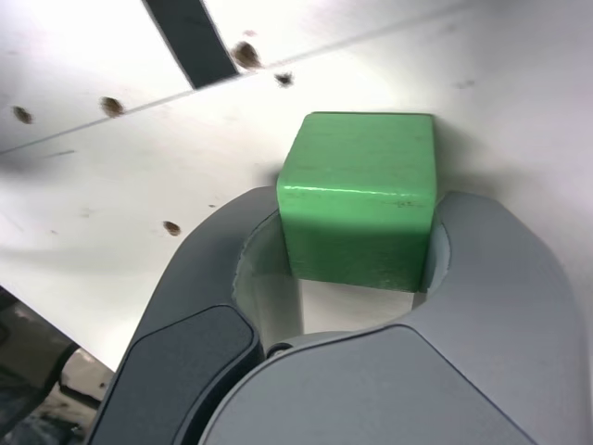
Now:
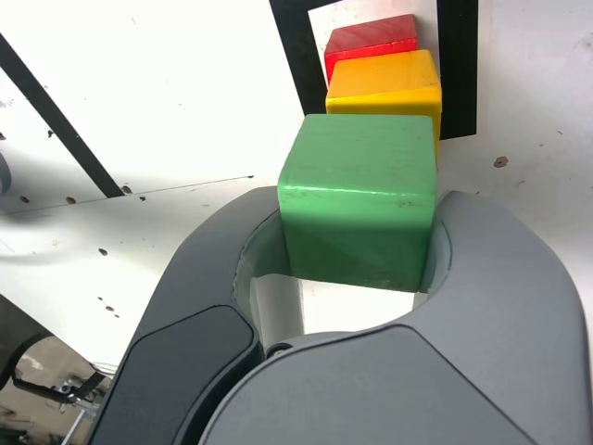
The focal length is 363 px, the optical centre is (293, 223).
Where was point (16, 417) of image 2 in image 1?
[69, 410]
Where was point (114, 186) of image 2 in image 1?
[215, 50]
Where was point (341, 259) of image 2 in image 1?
on the gripper
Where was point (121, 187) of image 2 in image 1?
[234, 50]
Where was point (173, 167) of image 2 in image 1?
out of view
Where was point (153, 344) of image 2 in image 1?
on the gripper
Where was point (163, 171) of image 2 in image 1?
out of view
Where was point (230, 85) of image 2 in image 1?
out of view
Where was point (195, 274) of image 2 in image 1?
on the gripper
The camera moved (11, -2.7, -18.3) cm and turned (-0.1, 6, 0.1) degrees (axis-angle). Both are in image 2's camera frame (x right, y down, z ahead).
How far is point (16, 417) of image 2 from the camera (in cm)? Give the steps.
In image 1: (69, 410)
Lens distortion: small
Without the rotation = (69, 410) rotated by (0.1, -6, -0.1) degrees = (13, 424)
Shift in y = 424 - 417 = 7 px, too small to triangulate
Estimated depth ~ 387.9 cm
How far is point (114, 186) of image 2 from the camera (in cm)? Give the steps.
In image 1: (215, 50)
Lens distortion: small
Without the rotation = (215, 50) rotated by (0.1, -6, -0.1) degrees = (174, 44)
Shift in y = 44 - 186 = -142 px
Pixels from centre = 44 - 223 = -179 px
Depth = (focal length * move down - pixels from centre * move ahead) / shift = (363 * (-2.7) - (-179) * (-18.3)) / (-142) = (-980.1 - 3275.7) / (-142) = -4255.8 / (-142) = 30.0 cm
